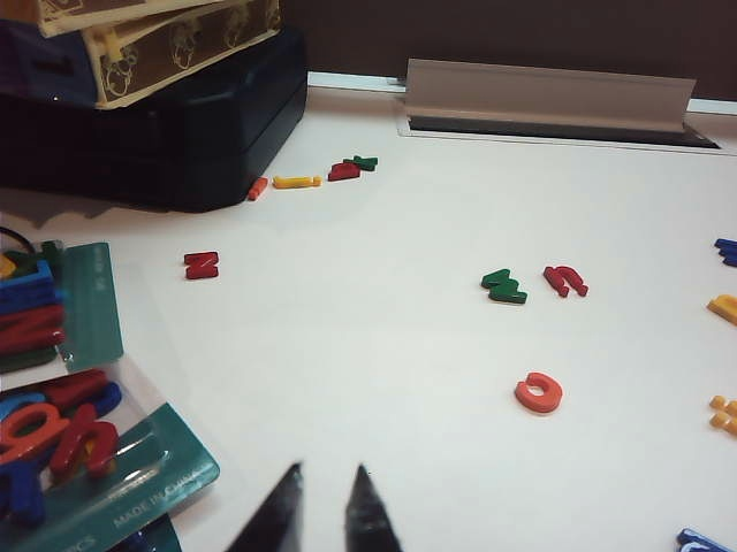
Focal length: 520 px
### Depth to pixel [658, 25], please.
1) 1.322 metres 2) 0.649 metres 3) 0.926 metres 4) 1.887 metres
2

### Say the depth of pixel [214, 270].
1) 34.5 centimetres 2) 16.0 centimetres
1

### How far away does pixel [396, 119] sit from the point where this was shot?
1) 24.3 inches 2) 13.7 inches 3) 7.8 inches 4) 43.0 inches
1

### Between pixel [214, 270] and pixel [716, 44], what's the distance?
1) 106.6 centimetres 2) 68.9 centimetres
2

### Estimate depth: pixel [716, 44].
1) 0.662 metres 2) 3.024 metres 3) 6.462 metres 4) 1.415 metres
1

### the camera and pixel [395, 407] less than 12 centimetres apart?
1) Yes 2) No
2

